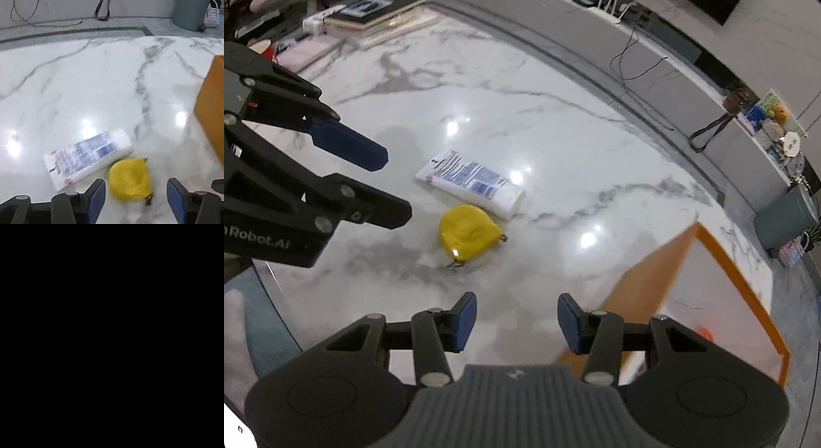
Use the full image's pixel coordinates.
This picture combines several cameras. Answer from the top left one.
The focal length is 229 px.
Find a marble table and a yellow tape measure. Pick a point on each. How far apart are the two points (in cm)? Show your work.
Marble table: pixel (12, 108), depth: about 34.2 cm
Yellow tape measure: pixel (130, 180), depth: about 27.0 cm
Difference across the image: about 22.2 cm
Depth difference = 34.2 - 27.0 = 7.2 cm
Straight-line distance = sqrt(difference across the image^2 + depth difference^2) = sqrt(22.2^2 + 7.2^2) = 23.3 cm
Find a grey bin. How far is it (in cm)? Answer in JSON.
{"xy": [191, 3], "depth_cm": 152.4}
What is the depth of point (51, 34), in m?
1.347
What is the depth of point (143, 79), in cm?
44.2
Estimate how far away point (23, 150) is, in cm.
29.6
